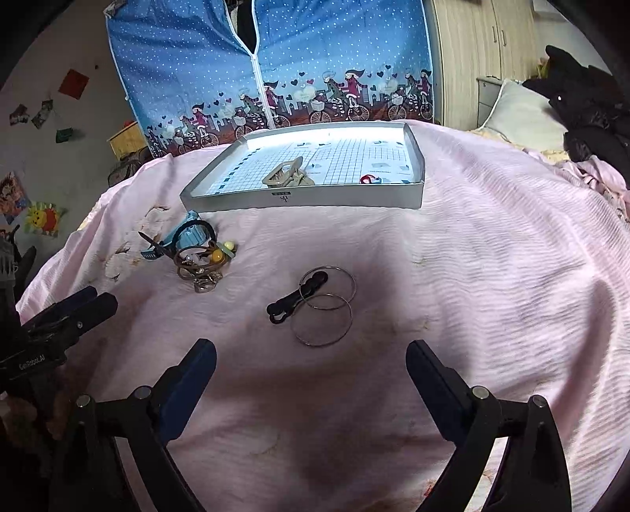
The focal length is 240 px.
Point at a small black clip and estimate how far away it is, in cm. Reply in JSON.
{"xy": [287, 305], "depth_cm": 18.3}
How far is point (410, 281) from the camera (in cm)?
17.7
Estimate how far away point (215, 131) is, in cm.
97.5
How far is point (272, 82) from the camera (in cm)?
78.7
